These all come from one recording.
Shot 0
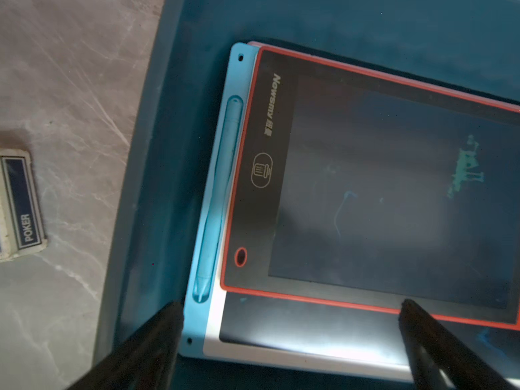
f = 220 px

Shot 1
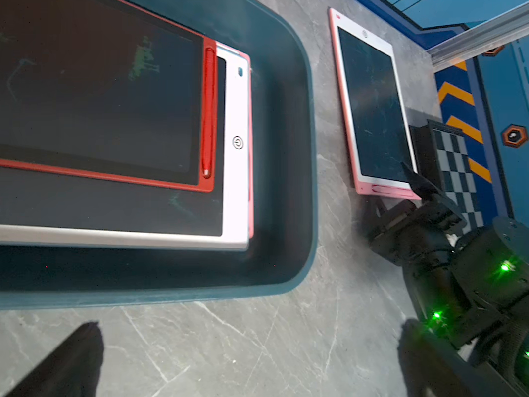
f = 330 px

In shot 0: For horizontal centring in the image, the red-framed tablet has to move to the left.
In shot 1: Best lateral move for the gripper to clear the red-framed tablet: right.
